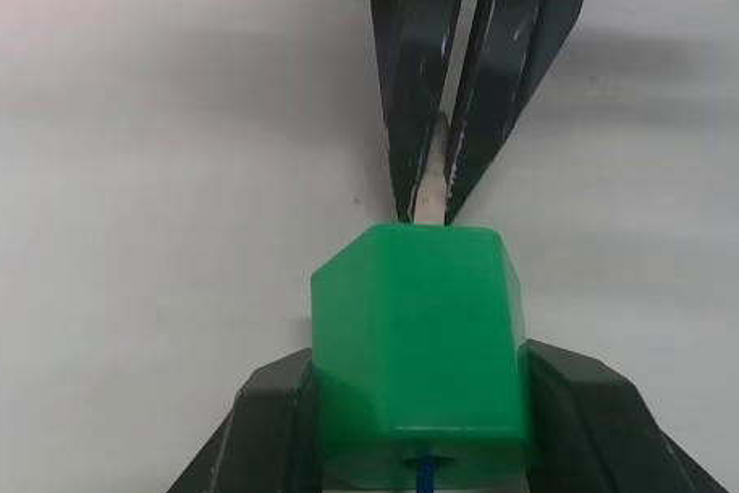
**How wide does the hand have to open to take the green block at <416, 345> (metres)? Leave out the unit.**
0.027

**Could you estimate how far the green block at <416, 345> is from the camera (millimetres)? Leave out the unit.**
79

